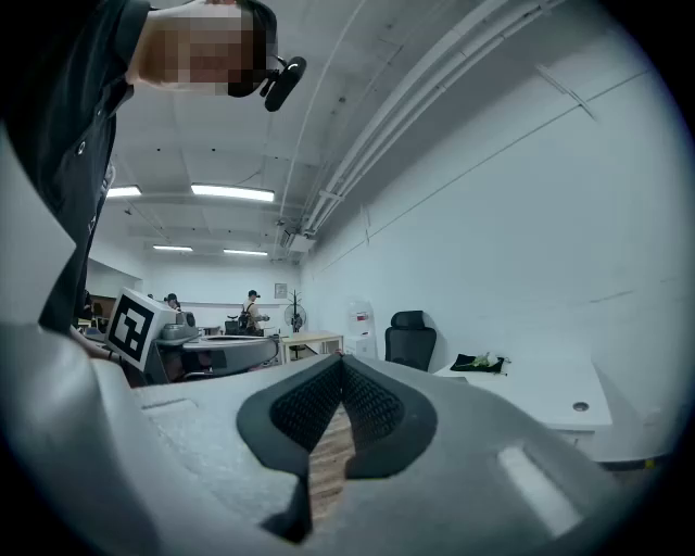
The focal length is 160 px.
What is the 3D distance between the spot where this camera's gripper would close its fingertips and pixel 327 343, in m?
3.55

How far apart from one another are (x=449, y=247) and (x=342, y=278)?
1.90m

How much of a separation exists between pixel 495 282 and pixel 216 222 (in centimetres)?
516.5

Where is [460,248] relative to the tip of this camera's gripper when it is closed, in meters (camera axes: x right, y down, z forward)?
(0.892, -0.259, 0.974)

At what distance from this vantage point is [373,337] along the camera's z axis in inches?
76.63

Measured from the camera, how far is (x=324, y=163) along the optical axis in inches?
88.40

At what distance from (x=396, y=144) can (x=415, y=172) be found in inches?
23.72

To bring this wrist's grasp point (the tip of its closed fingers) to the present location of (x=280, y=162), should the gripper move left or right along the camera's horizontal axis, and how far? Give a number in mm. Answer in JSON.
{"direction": "left", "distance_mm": 1030}

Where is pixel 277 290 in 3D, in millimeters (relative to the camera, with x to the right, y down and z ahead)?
(-2287, 522, 5445)

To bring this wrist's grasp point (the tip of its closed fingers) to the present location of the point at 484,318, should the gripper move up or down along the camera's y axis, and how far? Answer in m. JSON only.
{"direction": "down", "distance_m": 0.240}

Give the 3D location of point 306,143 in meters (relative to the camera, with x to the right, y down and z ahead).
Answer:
(-0.547, -1.955, 2.031)

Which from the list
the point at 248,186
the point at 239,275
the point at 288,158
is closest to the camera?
the point at 288,158

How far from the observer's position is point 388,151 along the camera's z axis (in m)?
1.82

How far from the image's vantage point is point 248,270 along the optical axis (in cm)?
517.8

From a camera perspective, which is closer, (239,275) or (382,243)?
(382,243)

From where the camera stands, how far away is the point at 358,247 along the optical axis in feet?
7.92

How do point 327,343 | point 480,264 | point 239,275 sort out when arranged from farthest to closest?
1. point 239,275
2. point 327,343
3. point 480,264

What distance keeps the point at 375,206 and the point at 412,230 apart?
29.92 inches

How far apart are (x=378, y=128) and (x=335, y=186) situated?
89.5 cm

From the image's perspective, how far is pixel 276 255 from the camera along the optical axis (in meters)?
5.32

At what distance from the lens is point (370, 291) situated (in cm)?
210.5

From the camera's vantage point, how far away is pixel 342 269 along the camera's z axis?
285.4cm

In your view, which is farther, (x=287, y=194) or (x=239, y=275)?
(x=239, y=275)

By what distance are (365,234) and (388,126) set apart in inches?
52.96

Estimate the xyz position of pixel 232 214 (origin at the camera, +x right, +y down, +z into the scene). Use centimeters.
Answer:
(-259.8, -143.2, 331.1)

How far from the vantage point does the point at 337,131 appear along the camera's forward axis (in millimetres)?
1871

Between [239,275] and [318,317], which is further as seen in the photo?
[239,275]
